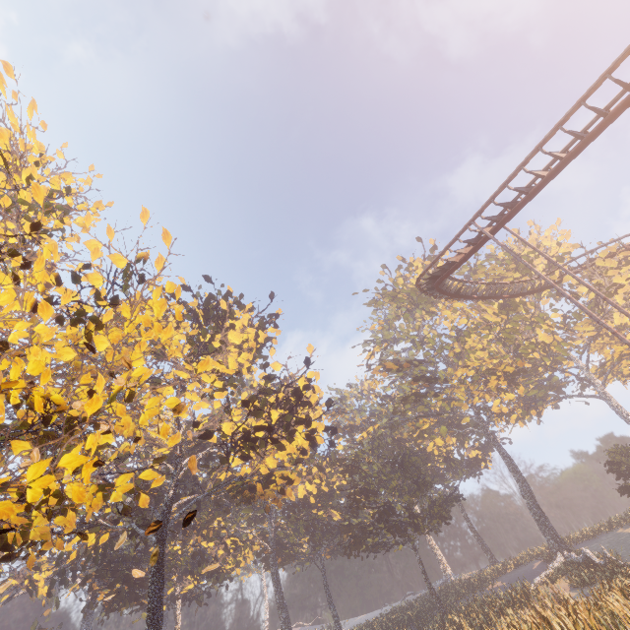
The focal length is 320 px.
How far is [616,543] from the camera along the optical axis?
99.2 ft

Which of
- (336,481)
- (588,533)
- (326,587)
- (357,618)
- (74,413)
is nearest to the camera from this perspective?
(74,413)

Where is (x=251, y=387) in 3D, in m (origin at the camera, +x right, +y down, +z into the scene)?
(-9.19, 10.47, 45.59)

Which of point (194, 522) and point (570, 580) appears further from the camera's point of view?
point (194, 522)

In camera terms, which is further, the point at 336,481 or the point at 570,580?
the point at 336,481

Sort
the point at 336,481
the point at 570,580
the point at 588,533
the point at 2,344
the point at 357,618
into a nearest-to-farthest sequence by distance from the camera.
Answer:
the point at 2,344
the point at 570,580
the point at 588,533
the point at 336,481
the point at 357,618

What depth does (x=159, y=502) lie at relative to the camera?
97.9 ft

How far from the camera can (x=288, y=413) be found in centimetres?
2380

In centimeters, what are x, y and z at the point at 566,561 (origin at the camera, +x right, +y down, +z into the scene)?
(2345, 2300, 2938)

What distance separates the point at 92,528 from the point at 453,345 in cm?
3583

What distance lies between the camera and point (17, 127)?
34.5 ft

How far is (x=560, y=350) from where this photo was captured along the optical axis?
3238cm

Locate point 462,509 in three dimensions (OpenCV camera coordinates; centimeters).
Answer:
(2286, 3020, 4894)

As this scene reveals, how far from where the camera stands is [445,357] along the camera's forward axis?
4856cm

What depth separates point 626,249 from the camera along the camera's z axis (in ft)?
93.8

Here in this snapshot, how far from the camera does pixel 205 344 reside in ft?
89.3

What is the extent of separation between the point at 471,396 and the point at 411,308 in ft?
47.7

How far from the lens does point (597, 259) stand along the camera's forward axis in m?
29.4

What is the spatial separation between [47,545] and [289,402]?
617 inches

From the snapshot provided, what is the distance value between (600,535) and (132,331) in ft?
170

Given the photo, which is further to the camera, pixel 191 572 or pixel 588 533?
pixel 588 533

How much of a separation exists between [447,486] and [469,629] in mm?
26505

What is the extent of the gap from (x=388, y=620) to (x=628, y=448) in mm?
32348
